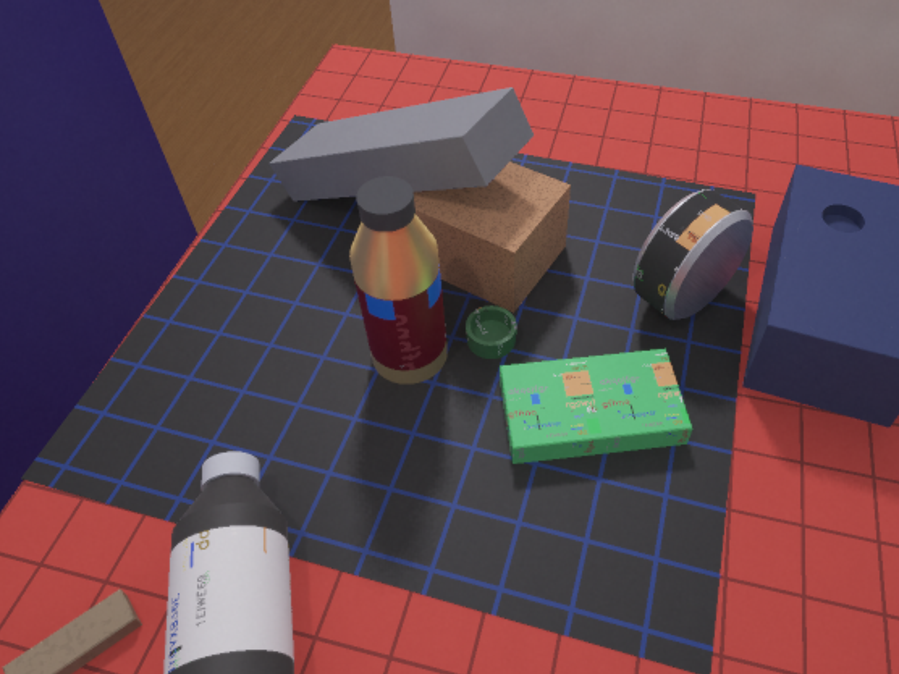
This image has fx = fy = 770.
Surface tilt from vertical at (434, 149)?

1°.

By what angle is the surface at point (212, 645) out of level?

0°.

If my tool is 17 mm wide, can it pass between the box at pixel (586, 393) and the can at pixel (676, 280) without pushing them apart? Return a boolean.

True

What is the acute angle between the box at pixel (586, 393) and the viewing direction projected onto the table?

89°.

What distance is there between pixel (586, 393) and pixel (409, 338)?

112 mm.

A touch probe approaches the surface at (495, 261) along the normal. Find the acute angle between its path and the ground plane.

0°.

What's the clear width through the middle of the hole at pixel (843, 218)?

27 mm.

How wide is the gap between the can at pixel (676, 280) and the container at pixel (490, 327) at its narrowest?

81 mm.

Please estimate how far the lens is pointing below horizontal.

52°.

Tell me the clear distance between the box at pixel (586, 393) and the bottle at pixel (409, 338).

40 mm.

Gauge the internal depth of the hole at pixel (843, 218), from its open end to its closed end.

9 mm.

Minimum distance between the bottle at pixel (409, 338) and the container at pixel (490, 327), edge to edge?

13 mm.

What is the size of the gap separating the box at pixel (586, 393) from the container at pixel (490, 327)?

19 mm.

